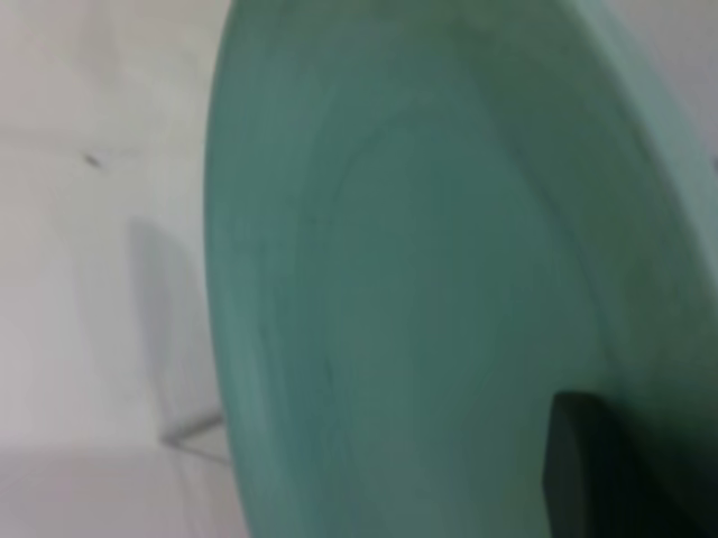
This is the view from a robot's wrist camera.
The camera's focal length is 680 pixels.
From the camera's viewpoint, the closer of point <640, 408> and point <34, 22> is point <640, 408>.
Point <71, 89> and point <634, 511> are 338 millimeters apart.
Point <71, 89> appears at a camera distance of 347 millimeters.
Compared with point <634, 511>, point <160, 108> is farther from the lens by 280 millimeters.
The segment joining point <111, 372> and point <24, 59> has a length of 160 millimeters.
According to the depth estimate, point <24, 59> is 339 millimeters from the camera.
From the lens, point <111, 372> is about 327 millimeters away.
